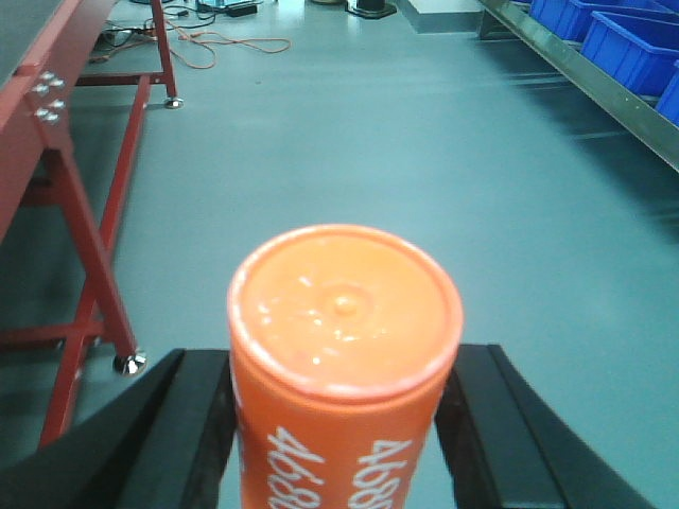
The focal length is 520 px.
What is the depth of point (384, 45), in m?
2.831
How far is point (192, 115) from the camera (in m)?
2.231
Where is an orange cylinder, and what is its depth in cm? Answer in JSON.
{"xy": [345, 317], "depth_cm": 10.2}
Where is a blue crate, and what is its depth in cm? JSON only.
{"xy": [567, 21], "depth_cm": 209.7}
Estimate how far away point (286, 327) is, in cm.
9.9
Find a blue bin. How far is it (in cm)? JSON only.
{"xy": [634, 50], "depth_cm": 177.1}
